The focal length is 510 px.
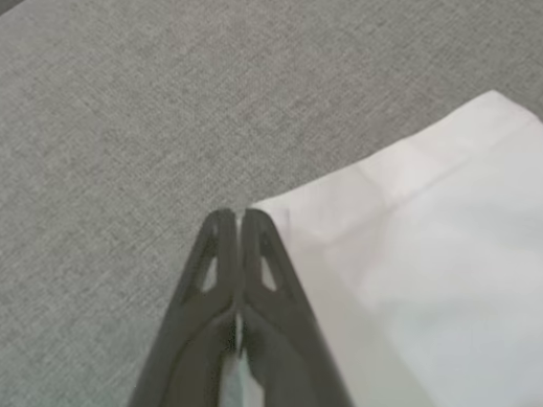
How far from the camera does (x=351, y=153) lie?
161 millimetres

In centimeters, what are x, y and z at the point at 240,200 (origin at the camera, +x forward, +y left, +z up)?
(15.2, 1.0, 0.1)

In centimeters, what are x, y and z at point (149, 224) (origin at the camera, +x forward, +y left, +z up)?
(14.8, 3.6, -0.6)

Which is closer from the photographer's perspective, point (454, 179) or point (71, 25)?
point (454, 179)

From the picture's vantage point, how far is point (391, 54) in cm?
17.7

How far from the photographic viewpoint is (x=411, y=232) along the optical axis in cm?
14.8

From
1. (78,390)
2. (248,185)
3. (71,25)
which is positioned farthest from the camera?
(71,25)

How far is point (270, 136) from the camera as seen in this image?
16.2cm

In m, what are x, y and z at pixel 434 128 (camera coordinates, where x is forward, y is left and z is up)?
(0.164, -0.051, 0.024)

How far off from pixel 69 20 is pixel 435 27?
0.133m

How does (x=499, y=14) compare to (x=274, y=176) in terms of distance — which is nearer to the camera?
(x=274, y=176)

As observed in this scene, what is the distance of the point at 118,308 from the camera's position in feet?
0.453

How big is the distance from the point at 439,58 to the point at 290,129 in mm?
60

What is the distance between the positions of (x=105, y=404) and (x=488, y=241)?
11.2cm

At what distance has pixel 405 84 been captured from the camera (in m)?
0.172

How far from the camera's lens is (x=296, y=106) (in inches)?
6.56

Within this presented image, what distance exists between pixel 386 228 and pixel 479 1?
0.333 feet

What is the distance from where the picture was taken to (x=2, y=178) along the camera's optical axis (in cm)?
15.2

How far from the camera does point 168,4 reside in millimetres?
183

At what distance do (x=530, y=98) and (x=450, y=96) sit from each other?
0.027 metres

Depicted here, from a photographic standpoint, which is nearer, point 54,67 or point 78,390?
point 78,390

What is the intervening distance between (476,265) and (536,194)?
0.101 ft

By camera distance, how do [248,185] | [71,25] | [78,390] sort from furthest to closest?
[71,25] → [248,185] → [78,390]
